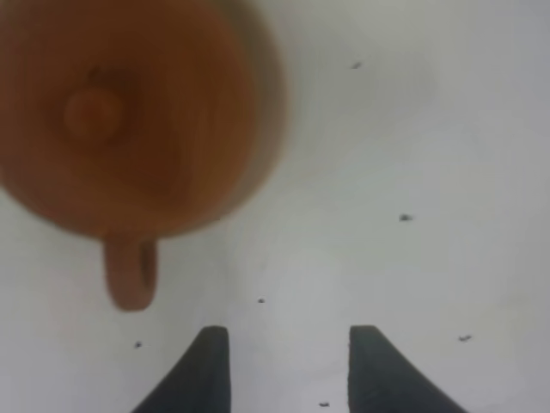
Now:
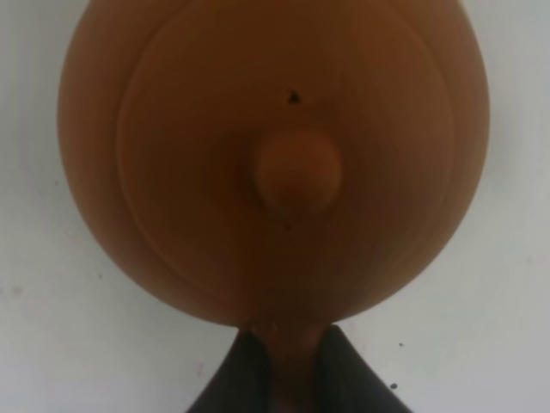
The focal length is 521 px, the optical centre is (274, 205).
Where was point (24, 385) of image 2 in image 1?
out of view
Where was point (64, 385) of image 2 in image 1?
[16, 302]
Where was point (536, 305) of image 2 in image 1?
[370, 230]
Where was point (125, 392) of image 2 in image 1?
[63, 307]
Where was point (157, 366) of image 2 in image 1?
[88, 285]
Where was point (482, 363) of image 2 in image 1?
[335, 277]
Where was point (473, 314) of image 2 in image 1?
[324, 238]
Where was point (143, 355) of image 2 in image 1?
[77, 276]
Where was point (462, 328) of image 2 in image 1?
[318, 249]
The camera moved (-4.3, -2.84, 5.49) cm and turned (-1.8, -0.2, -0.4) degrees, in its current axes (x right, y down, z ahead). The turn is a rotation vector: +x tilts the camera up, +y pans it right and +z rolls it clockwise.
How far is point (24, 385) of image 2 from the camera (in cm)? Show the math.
In image 1: out of view, so can't triangulate
Estimated depth ≈ 19.1 cm
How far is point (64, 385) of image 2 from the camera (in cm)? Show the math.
In image 1: (16, 302)
Lens distortion: small
With the camera's turn undone = (16, 302) rotated by (1.8, 0.2, 0.4) degrees = (19, 283)
Shift in y = 283 − 385 = -102 px
Pixels from centre = 283 − 205 = 78 px
Depth = (focal length × move down − pixels from centre × move ahead) / shift = (521 × (-2.84) − 78 × 5.49) / (-102) = (-1479.64 − 428.22) / (-102) = -1907.86 / (-102) = 18.7 cm
